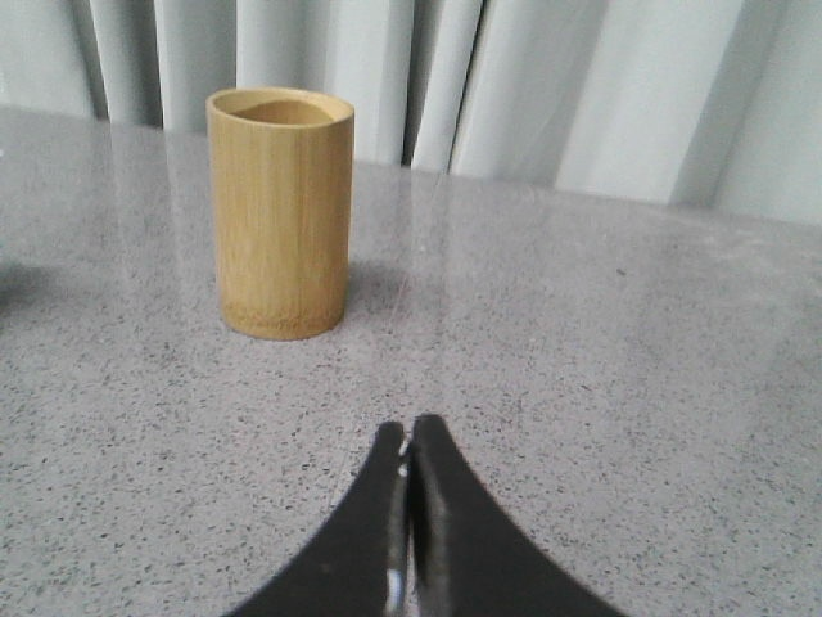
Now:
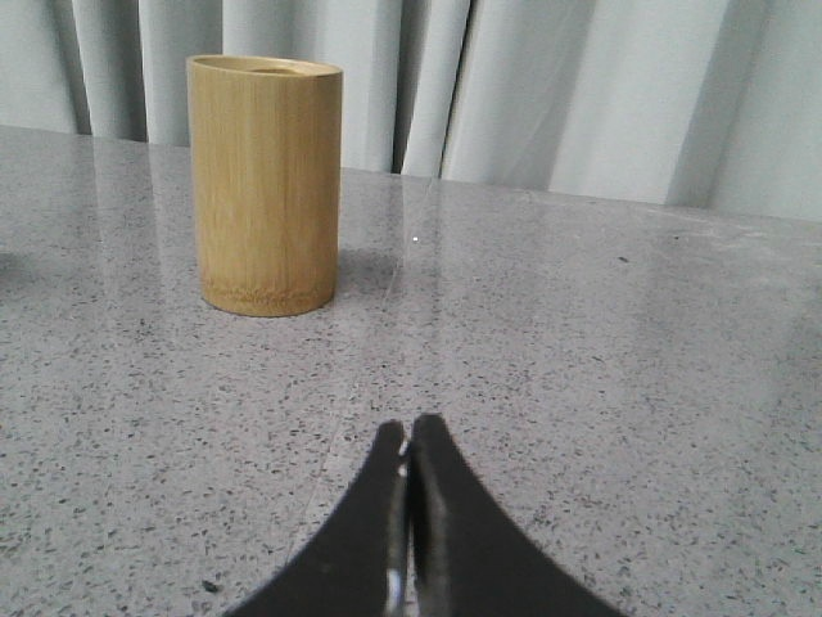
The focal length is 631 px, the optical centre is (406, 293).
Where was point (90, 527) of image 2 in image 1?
[129, 562]
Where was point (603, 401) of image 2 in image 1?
[587, 435]
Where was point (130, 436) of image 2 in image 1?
[160, 470]
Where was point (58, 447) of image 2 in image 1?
[97, 481]
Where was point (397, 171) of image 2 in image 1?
[407, 163]
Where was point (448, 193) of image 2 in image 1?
[456, 192]
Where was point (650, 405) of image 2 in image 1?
[631, 439]
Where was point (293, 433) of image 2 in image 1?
[304, 468]
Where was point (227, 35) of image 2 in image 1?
[241, 32]
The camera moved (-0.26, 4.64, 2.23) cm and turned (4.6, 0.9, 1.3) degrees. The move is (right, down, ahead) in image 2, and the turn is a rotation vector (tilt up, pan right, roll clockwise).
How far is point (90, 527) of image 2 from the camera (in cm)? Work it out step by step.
Same point in image 1: (129, 562)
Lens distortion: small
Without the rotation = (129, 562) rotated by (-4.6, -0.9, -1.3) degrees = (113, 633)
Disparity in y = 633 - 527 = 106 px
Pixels from centre = 633 - 293 = 340 px
Depth = (focal length * move down - pixels from centre * move ahead) / disparity = (631 * 4.64 - 340 * 2.23) / 106 = (2927.84 - 758.2) / 106 = 2169.64 / 106 = 20.5 cm
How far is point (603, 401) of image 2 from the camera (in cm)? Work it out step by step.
Same point in image 1: (587, 435)
Lens distortion: small
Without the rotation = (587, 435) rotated by (-4.6, -0.9, -1.3) degrees = (584, 484)
Disparity in y = 484 - 401 = 83 px
Pixels from centre = 484 - 293 = 191 px
Depth = (focal length * move down - pixels from centre * move ahead) / disparity = (631 * 4.64 - 191 * 2.23) / 83 = (2927.84 - 425.93) / 83 = 2501.91 / 83 = 30.1 cm
